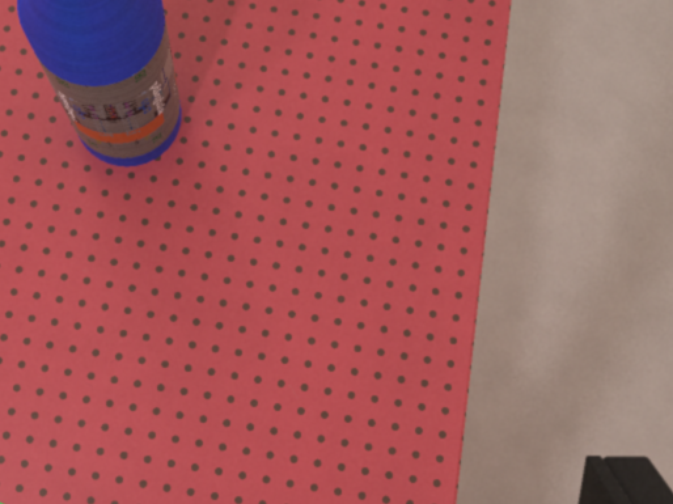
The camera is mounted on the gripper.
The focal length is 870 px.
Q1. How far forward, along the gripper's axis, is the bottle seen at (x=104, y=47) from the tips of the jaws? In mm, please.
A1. 238mm

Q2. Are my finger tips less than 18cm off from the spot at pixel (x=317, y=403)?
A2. no

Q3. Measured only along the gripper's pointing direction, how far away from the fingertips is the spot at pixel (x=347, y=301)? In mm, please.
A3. 312mm

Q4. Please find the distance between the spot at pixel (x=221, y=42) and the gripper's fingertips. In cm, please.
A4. 39.3cm

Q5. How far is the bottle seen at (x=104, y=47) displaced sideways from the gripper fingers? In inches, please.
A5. 2.5in to the left

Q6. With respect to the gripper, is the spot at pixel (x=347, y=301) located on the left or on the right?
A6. right

